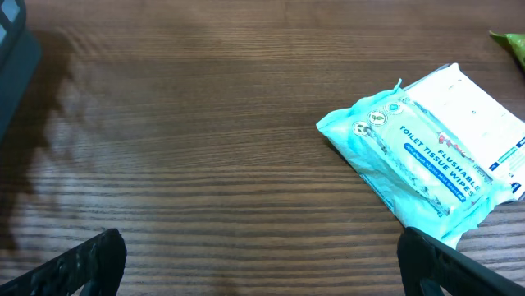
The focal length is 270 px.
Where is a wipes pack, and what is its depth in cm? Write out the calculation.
Location: (438, 189)
Edges: (380, 198), (449, 129)
Span in pixels = √((449 − 380)² + (198 − 129)²) = 98 px
Actual span ≈ 6.9 cm
Distance from the camera = focal length × actual span ÷ span in pixels = 270 × 6.9 ÷ 98 = 19.0 cm
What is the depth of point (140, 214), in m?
0.19
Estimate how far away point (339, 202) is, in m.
0.21
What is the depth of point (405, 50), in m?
0.30
